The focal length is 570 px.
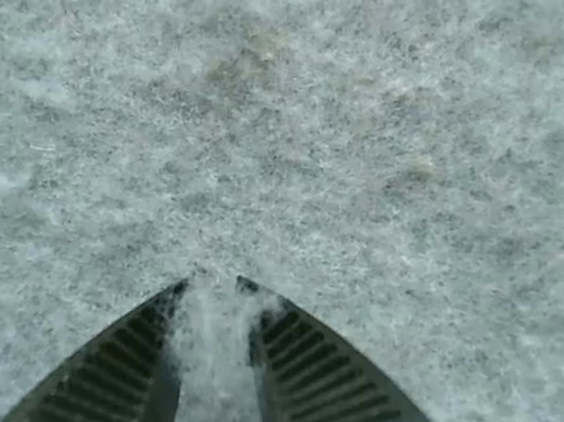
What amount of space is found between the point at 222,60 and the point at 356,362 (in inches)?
3.23

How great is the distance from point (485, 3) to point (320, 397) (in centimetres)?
10.7

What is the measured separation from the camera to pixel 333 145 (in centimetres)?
14.4

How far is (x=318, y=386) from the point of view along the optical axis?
0.101m

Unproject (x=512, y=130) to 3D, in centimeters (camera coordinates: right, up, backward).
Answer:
(5.6, 2.0, -14.6)

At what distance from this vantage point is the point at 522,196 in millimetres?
145

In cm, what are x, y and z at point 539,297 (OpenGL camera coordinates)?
(6.0, -2.0, -14.3)

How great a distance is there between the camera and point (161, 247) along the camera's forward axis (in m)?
0.140

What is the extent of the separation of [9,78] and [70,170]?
2.9cm

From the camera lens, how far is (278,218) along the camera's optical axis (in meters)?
0.142

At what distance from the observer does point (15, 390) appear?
13.6 cm

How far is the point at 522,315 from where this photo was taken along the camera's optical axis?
0.142 meters

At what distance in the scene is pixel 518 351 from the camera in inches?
5.55

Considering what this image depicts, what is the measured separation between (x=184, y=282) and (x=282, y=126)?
0.046 metres

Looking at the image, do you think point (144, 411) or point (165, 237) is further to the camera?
point (165, 237)

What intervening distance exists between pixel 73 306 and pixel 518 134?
117 millimetres

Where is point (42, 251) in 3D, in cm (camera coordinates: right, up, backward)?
(-5.9, -1.0, -13.8)

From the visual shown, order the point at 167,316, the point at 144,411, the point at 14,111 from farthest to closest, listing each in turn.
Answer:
the point at 14,111
the point at 167,316
the point at 144,411

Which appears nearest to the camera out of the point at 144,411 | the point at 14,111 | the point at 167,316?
the point at 144,411

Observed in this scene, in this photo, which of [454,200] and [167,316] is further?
[454,200]

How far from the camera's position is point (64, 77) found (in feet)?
0.469

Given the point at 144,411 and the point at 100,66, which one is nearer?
the point at 144,411
